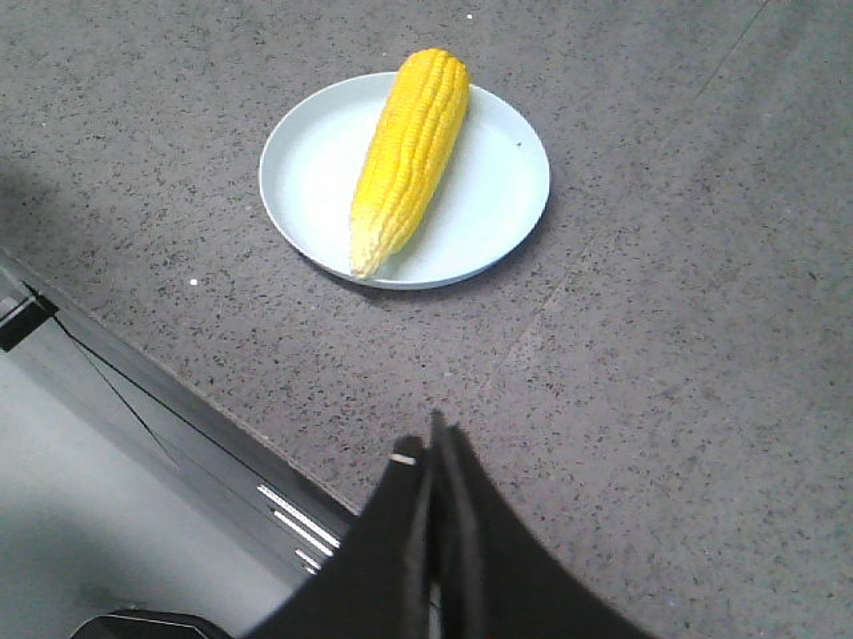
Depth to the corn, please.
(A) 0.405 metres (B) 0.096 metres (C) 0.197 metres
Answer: (A)
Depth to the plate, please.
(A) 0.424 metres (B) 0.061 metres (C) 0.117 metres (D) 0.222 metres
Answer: (A)
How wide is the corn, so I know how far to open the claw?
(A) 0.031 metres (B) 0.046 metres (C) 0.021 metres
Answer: (B)
